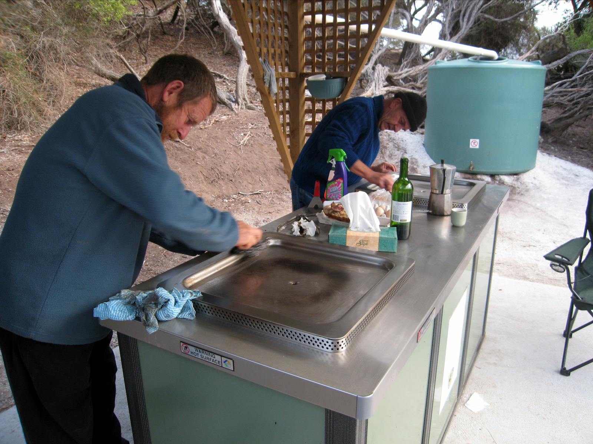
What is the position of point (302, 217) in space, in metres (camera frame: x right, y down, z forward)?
(0.03, -0.02, 2.01)

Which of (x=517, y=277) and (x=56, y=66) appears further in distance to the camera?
(x=56, y=66)

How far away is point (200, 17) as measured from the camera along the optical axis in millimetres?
10164

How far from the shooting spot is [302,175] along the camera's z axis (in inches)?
108

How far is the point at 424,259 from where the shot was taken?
167cm

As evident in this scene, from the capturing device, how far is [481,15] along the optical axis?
1055 centimetres

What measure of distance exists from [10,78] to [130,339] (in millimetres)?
5866

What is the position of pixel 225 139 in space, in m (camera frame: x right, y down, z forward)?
(-1.16, -1.35, 7.14)

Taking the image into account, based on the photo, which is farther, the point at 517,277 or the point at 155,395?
the point at 517,277

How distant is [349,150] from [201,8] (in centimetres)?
960

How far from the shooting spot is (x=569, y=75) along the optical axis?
9.59 metres

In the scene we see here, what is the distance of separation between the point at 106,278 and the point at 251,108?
7.39 m

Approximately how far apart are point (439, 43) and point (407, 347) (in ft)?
14.0

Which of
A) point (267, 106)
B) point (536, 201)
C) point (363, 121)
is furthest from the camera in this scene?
point (536, 201)

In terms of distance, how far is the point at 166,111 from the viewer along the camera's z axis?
4.71 ft

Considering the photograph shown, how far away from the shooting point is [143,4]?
901cm

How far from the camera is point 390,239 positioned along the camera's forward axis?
168cm

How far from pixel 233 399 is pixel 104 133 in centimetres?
80

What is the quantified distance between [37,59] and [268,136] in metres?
3.64

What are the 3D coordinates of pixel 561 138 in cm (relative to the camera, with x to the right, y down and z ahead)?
(540, -171, 891)

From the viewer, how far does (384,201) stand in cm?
221

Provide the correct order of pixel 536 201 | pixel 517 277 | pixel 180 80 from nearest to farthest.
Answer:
pixel 180 80, pixel 517 277, pixel 536 201

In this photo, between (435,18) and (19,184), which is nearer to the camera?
(19,184)
